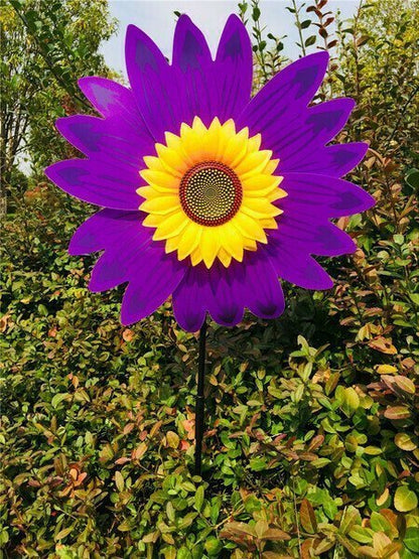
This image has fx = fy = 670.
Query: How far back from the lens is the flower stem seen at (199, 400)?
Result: About 34.1 inches.
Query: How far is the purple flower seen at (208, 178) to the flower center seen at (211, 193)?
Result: 0.7 inches or so.
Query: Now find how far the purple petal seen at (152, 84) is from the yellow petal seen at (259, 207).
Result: That's roughly 7.2 inches.
